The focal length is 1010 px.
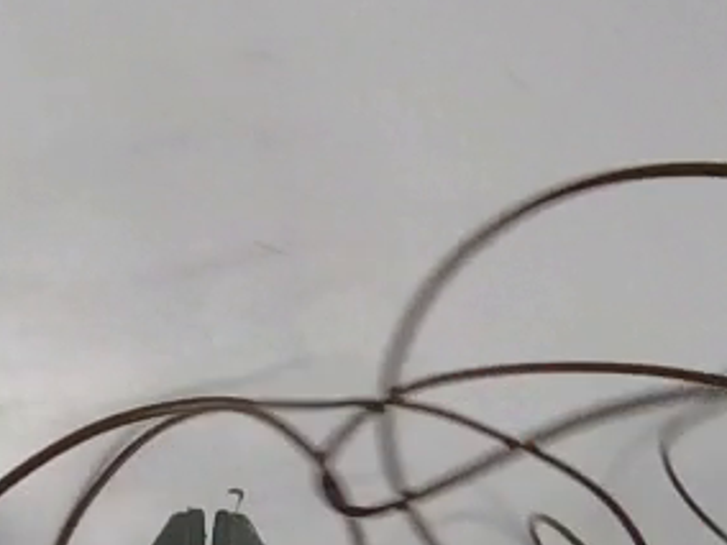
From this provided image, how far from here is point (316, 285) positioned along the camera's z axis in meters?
0.236

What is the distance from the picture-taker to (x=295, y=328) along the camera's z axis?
230mm

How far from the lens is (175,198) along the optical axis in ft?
0.709

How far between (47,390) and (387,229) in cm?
9.8

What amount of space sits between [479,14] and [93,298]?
0.463 feet

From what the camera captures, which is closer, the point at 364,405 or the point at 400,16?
the point at 364,405

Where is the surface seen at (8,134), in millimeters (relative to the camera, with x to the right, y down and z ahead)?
(-69, -27, 195)

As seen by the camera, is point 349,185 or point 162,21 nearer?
point 162,21

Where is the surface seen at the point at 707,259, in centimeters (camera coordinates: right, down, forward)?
(10.7, -0.3, 33.7)

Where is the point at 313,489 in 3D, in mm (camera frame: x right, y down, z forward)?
(-11, 50, 226)

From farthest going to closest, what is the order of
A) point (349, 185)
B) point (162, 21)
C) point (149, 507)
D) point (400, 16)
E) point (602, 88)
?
point (602, 88) > point (400, 16) > point (349, 185) > point (162, 21) > point (149, 507)

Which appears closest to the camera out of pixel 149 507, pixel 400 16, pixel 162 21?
pixel 149 507

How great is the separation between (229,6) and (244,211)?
46 millimetres

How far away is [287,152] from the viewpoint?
238 mm

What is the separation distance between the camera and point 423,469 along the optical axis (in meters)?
0.248

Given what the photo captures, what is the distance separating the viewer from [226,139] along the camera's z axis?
0.227 m

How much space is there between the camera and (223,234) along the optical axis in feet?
0.730

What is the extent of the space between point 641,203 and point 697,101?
48mm

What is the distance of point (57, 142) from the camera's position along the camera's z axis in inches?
7.92

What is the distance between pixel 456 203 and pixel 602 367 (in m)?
0.068

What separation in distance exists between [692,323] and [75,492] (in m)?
0.210

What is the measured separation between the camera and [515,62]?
0.961 ft

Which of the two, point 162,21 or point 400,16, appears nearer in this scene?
point 162,21
